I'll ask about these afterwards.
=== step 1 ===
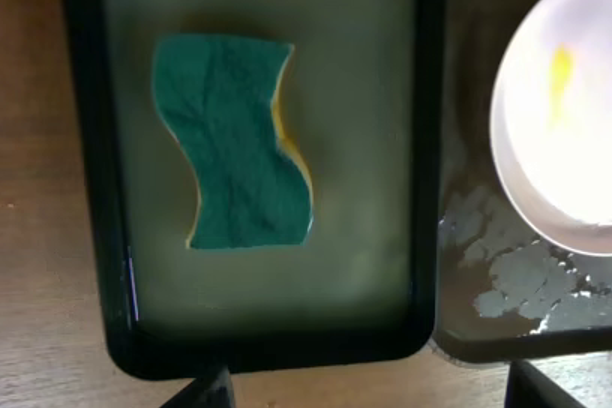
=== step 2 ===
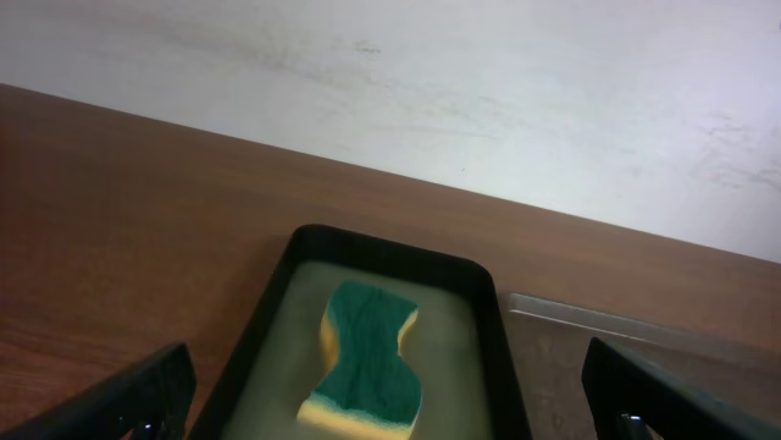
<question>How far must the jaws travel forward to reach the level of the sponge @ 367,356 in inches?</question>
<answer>5.2</answer>
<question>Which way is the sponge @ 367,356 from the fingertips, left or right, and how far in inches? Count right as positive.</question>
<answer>-0.6</answer>
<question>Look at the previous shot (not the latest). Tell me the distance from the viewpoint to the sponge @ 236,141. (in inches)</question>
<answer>10.4</answer>
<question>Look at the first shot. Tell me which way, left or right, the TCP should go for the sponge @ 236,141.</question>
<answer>left</answer>
